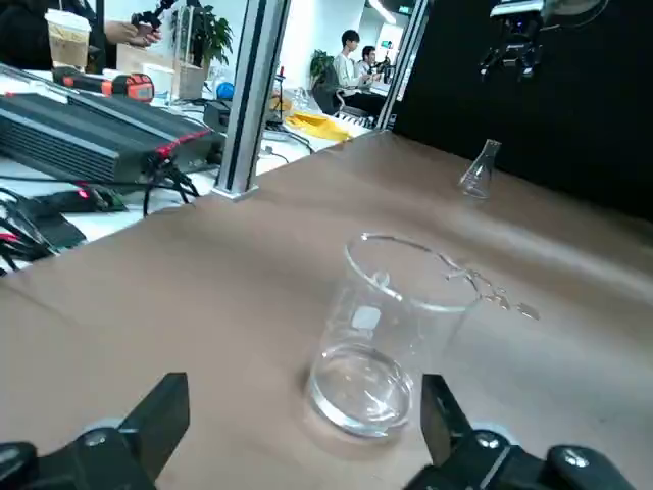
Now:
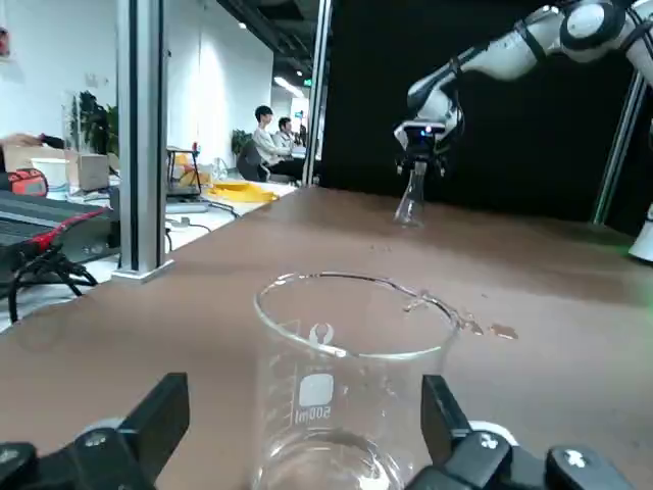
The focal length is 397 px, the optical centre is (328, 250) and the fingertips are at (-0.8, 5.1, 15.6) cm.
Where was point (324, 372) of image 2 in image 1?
[375, 307]
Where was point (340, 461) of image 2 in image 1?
[372, 370]
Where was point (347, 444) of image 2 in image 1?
[379, 360]
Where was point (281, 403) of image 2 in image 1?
[341, 320]
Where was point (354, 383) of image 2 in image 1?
[400, 321]
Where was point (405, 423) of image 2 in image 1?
[426, 356]
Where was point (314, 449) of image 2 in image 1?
[355, 357]
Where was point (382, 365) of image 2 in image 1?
[419, 312]
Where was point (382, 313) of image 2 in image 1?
[428, 276]
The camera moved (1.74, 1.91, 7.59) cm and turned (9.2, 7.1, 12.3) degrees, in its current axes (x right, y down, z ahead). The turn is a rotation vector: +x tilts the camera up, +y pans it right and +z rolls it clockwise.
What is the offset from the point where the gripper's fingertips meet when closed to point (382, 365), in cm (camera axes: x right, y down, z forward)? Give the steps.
Same point in image 1: (419, 312)
Lens distortion: small, but the shift is too small to rely on once the turn is undone
Depth ≈ 17.2 cm
Right of the camera = (x - centre x) * depth / focal length = (382 - 328) * 17.2 / 397 = 2.3 cm
Down from the camera = (y - centre y) * depth / focal length = (365 - 250) * 17.2 / 397 = 5.0 cm
From the fingertips = (right, down, depth) - fingertips = (2.3, 5.0, 17.2) - (-0.8, 5.1, 15.6) = (3.1, -0.1, 1.6) cm
Between the fingers? no
